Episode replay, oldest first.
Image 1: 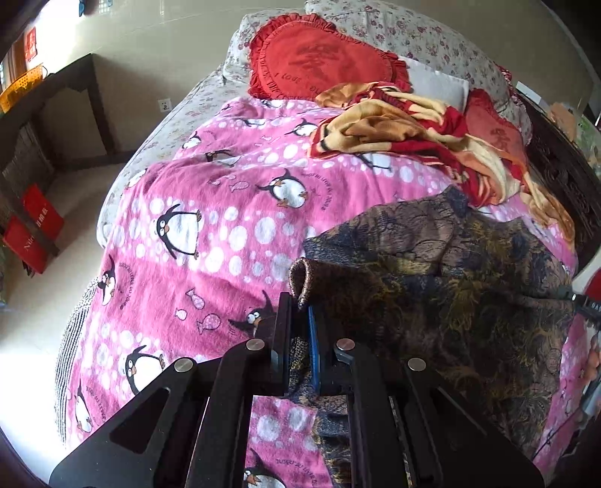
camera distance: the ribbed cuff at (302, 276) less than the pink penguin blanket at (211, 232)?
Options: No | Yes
Yes

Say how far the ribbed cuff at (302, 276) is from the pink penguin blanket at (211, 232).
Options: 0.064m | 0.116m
0.116m

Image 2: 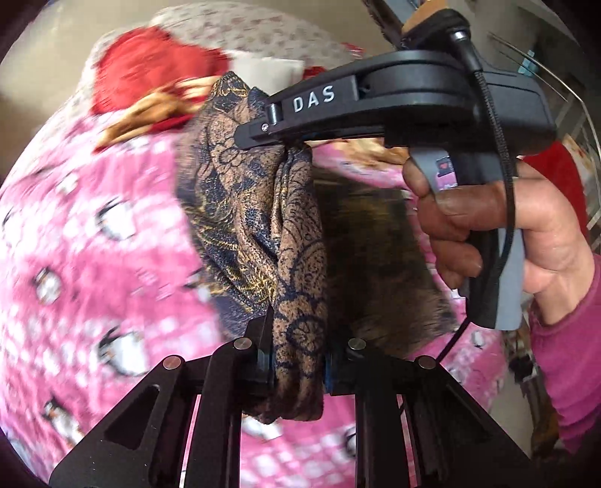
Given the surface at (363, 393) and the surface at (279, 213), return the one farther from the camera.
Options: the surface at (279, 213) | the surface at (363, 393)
the surface at (279, 213)

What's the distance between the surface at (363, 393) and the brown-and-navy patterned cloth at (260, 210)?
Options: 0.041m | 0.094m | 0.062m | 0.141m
0.094m

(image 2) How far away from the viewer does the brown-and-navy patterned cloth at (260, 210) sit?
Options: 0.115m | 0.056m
0.115m

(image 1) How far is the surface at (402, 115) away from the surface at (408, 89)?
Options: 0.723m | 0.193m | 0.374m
0.374m

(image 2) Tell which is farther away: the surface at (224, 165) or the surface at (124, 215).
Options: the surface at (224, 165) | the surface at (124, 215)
the surface at (124, 215)

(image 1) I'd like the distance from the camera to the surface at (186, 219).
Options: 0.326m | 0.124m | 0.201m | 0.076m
0.201m

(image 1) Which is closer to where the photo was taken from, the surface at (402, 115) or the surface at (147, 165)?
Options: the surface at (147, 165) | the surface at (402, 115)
the surface at (402, 115)

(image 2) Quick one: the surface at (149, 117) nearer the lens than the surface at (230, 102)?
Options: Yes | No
No

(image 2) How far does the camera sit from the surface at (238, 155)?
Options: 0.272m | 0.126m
0.126m

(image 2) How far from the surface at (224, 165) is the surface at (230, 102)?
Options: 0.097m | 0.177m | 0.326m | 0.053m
0.053m

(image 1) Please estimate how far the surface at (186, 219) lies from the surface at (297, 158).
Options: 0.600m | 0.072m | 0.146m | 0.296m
0.146m

